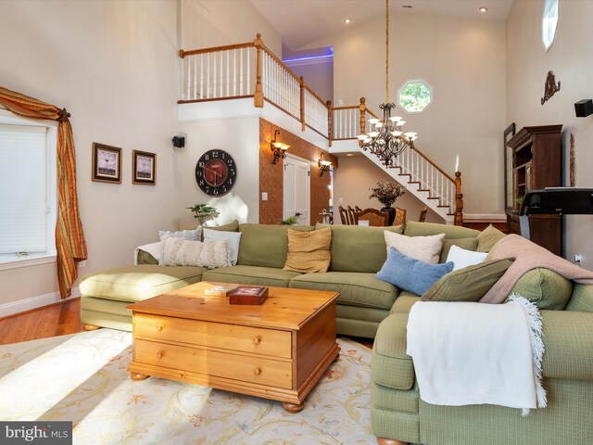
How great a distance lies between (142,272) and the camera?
3.59 m

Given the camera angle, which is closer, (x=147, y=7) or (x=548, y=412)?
(x=548, y=412)

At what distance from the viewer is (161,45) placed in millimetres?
5988

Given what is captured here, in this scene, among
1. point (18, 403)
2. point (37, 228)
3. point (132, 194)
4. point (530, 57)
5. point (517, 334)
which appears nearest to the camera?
point (517, 334)

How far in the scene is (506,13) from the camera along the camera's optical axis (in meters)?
8.75

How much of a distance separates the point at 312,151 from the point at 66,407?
7106 mm

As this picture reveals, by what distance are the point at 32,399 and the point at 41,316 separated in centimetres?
202

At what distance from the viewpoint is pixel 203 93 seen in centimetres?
678

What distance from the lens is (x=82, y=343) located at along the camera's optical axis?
3.20 metres

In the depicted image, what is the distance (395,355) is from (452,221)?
24.7 ft

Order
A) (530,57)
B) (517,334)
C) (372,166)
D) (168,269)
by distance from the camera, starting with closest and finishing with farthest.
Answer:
1. (517,334)
2. (168,269)
3. (530,57)
4. (372,166)

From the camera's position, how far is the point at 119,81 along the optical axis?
5250 millimetres

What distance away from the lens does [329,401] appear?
2258 mm

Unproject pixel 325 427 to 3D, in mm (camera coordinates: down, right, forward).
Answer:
(1054, 150, 2000)

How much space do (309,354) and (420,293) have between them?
113cm

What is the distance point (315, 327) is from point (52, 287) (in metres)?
3.54

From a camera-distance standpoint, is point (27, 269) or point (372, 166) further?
point (372, 166)

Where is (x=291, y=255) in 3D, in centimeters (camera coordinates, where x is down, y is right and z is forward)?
(33, -5, 395)

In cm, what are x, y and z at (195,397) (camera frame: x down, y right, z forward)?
(103, -60, 230)

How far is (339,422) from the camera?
2.05 metres

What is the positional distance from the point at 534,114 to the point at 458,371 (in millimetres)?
6466

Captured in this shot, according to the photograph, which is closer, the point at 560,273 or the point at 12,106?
the point at 560,273

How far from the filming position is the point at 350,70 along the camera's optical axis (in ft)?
34.0
